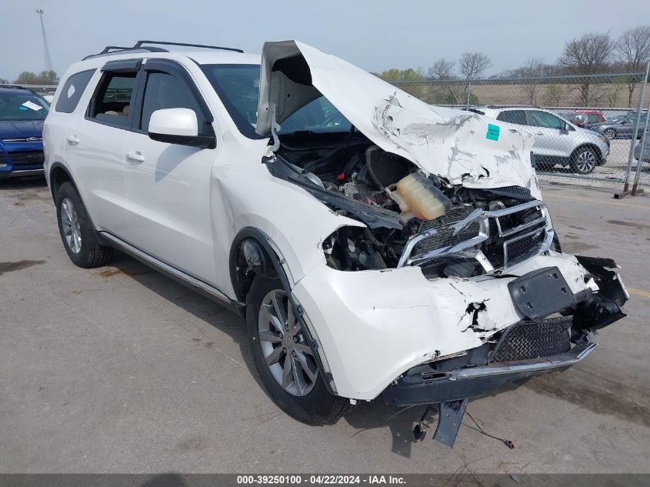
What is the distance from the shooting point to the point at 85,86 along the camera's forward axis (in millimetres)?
5406

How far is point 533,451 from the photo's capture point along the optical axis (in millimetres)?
2947

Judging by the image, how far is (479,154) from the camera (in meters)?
3.32

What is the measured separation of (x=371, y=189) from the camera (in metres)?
3.26

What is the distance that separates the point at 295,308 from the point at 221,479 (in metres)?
0.90

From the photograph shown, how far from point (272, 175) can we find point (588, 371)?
242 centimetres

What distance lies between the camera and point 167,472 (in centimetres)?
278

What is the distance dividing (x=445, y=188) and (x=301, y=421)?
148 centimetres

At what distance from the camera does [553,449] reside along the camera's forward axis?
2.96 m

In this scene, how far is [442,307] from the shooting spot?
2.60m

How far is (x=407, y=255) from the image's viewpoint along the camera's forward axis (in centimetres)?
277

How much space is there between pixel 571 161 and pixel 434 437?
12385mm

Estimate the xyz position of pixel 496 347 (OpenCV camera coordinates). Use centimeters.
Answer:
(83, 50, 274)

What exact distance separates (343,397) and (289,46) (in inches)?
76.9

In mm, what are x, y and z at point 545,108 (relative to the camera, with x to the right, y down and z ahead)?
(5579, -3402, 14383)

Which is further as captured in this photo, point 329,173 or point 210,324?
point 210,324

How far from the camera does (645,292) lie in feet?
16.5

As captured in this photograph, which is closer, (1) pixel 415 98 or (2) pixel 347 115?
(2) pixel 347 115

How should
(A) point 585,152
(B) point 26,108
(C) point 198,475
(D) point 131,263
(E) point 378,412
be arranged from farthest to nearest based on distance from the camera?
(A) point 585,152 → (B) point 26,108 → (D) point 131,263 → (E) point 378,412 → (C) point 198,475

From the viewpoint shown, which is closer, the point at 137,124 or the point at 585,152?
the point at 137,124

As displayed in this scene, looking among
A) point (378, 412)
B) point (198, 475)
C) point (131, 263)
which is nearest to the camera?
point (198, 475)

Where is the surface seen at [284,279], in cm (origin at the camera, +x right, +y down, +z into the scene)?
(-20, 18, 283)

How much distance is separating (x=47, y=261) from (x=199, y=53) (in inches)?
122
